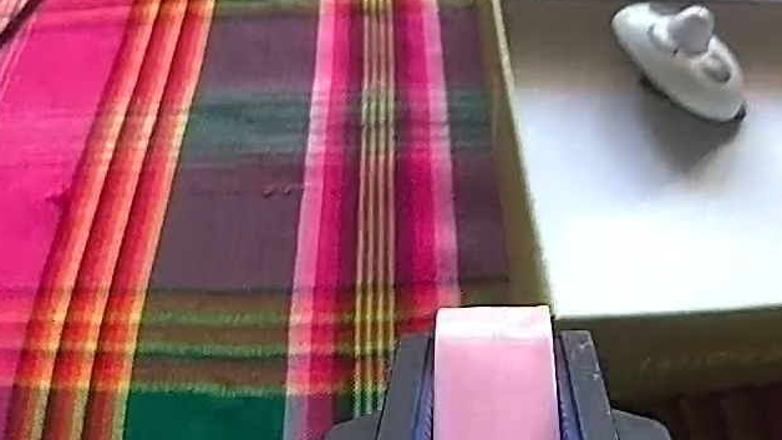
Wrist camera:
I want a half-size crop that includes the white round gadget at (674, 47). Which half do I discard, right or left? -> left
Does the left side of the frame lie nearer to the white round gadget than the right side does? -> no
